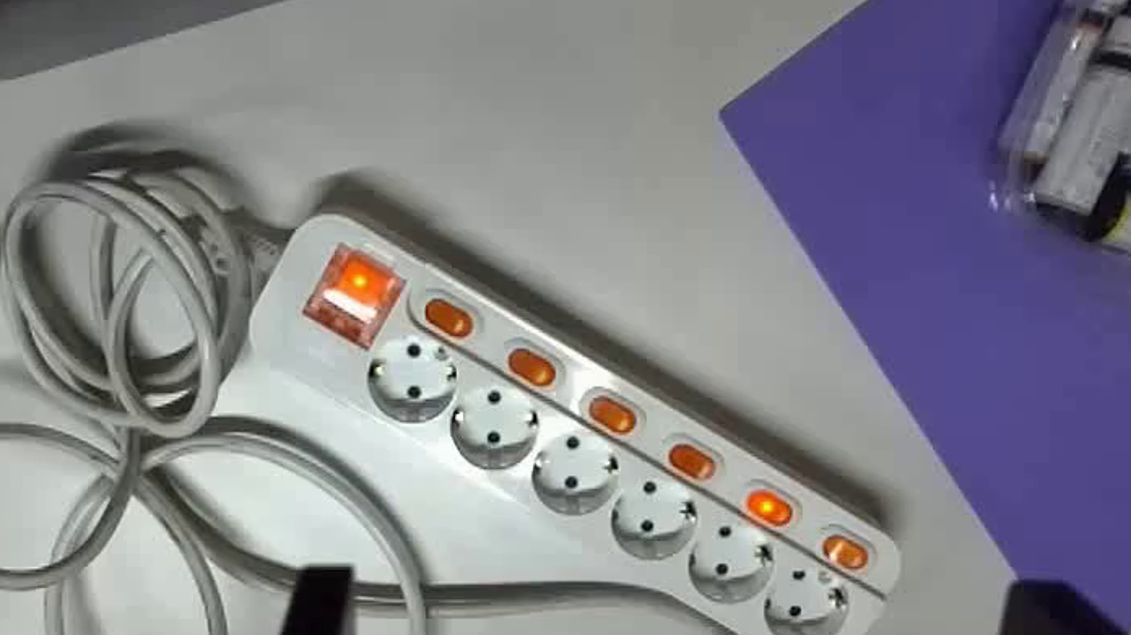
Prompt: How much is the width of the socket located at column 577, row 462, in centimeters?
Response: 3.9 cm.

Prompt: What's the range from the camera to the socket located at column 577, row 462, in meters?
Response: 0.547 m.

